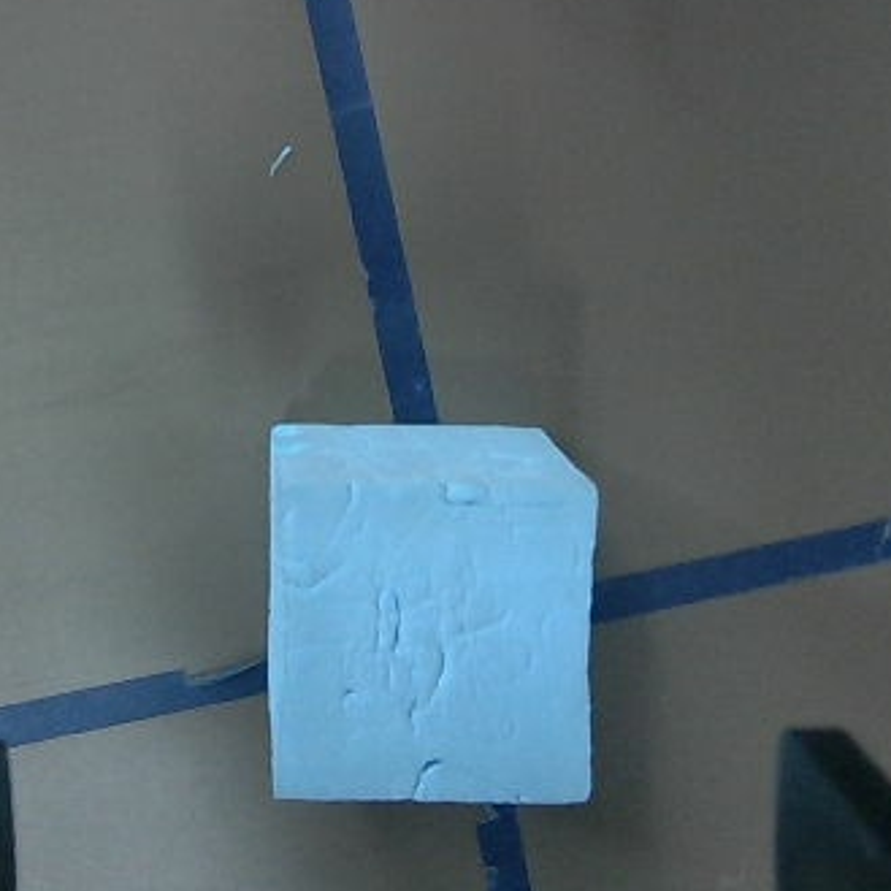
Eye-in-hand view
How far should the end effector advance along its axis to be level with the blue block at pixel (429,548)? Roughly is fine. The blue block at pixel (429,548) is 0.07 meters ahead.
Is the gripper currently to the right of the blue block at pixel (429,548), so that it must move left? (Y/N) N.
